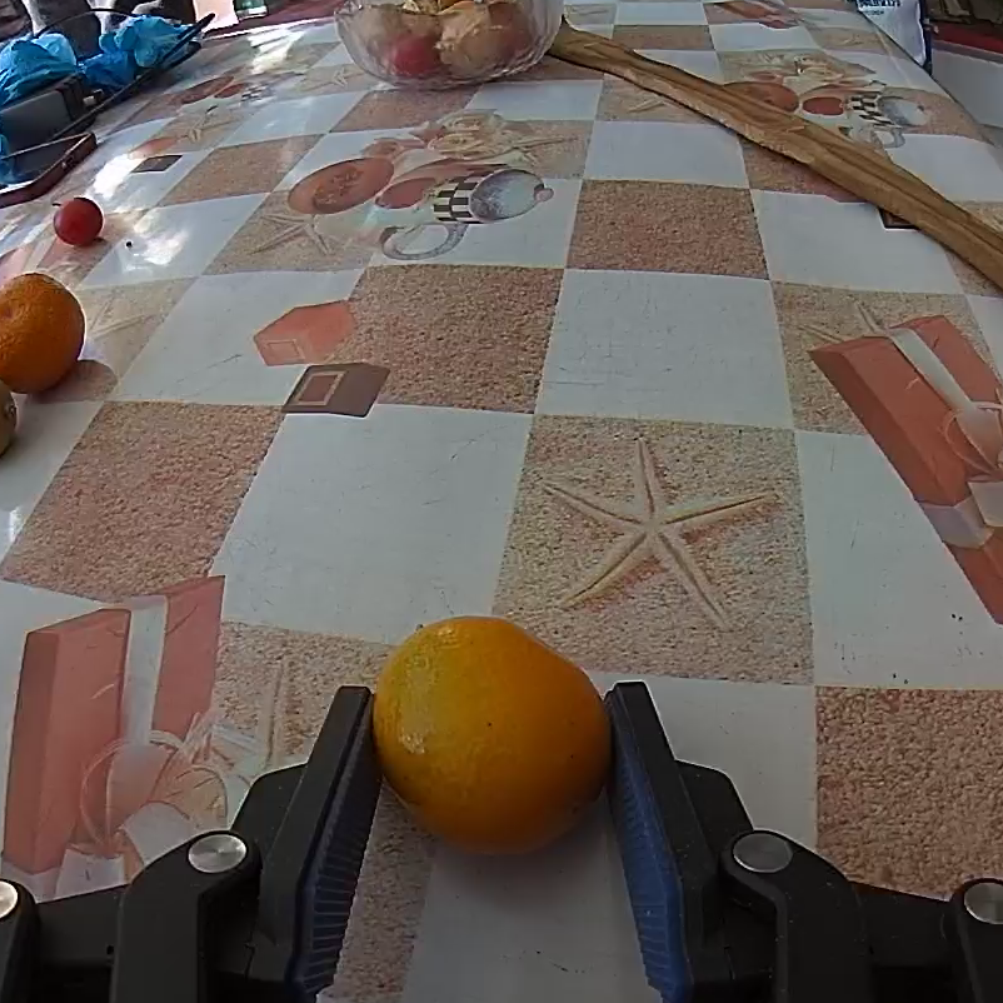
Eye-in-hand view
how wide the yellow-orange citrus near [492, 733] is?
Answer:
roughly 3.3 cm
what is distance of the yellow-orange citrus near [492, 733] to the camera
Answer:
Roughly 10.0 cm.
